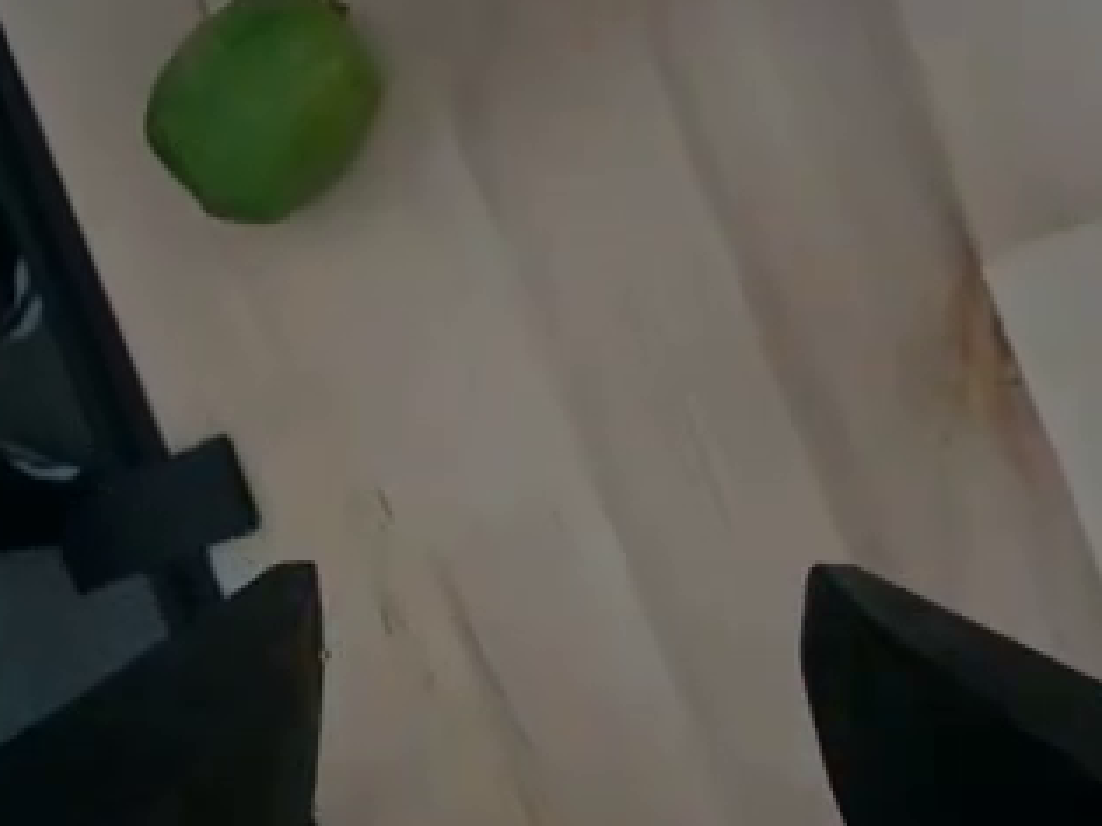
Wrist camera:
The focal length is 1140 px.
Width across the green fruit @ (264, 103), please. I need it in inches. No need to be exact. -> 2
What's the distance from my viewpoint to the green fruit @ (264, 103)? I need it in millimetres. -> 235
